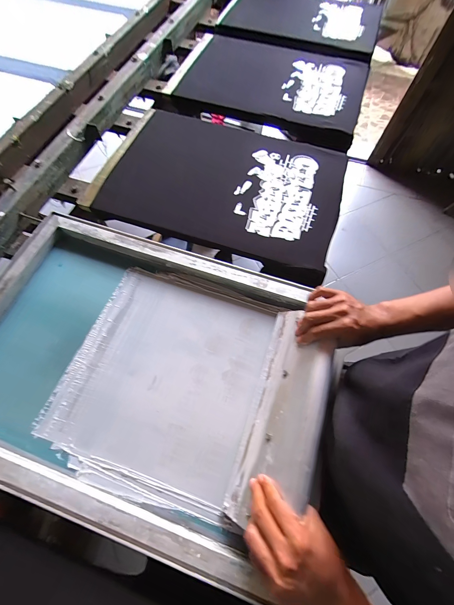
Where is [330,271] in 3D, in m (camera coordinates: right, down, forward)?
(0.676, -0.200, 1.727)

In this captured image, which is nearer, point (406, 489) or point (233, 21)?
point (406, 489)

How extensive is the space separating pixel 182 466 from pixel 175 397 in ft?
0.344

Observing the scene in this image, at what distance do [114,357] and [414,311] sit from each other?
50.4 centimetres

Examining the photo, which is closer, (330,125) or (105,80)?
(330,125)

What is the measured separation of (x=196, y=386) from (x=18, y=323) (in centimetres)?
37.3

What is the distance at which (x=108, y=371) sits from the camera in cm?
47.5

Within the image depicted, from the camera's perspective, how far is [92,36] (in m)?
1.186

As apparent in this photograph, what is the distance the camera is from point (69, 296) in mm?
535

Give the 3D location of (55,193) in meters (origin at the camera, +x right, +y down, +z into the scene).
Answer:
(-0.455, -0.289, 0.702)

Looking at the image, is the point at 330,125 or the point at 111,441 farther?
the point at 330,125

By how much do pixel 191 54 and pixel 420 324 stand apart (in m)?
1.358

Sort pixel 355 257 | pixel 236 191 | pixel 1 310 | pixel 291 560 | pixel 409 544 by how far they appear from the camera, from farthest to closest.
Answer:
pixel 355 257 > pixel 236 191 > pixel 1 310 > pixel 291 560 > pixel 409 544

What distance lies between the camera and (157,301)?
533 mm

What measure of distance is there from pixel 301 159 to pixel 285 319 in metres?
0.479

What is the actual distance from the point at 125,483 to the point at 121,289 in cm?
33.9

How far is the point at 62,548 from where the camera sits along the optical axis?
424mm

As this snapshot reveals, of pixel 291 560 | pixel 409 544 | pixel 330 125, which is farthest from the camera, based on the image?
pixel 330 125

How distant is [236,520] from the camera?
36.1cm

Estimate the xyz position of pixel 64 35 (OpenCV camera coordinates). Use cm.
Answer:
(-74.6, -122.5, 121.1)

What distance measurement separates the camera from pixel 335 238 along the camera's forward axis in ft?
5.866

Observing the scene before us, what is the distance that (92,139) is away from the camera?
2.451ft

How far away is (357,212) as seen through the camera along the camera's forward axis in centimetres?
188.5
